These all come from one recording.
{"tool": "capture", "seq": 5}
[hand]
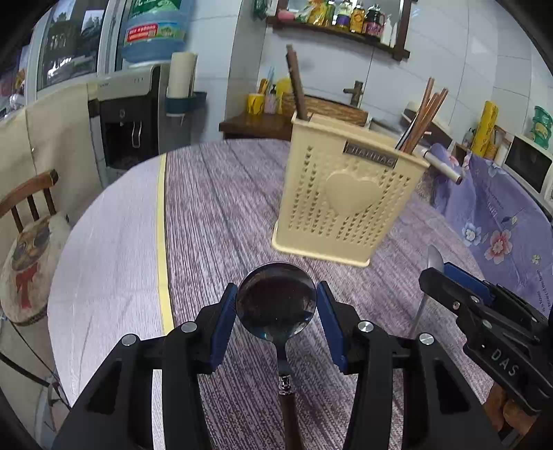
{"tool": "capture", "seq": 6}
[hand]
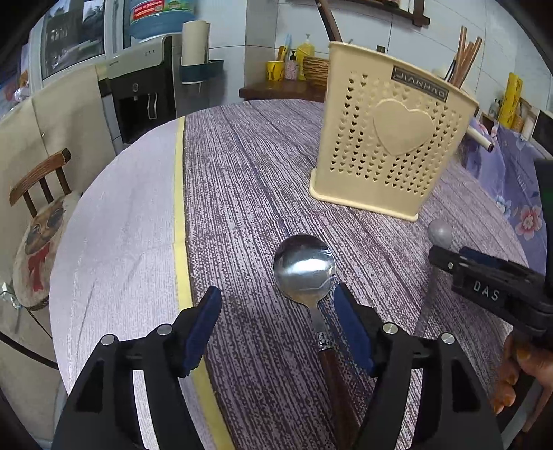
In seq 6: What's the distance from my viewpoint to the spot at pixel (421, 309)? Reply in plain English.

The estimated depth of the spot at pixel (421, 309) from the camera is 13.5cm.

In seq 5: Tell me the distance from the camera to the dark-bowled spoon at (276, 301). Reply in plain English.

The estimated depth of the dark-bowled spoon at (276, 301) from the camera is 10.5cm.

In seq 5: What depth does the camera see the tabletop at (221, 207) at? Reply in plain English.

Looking through the camera, the tabletop at (221, 207) is about 30.3cm away.

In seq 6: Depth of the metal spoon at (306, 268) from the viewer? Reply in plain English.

Along the camera's viewing axis, the metal spoon at (306, 268) is 13.6cm out.

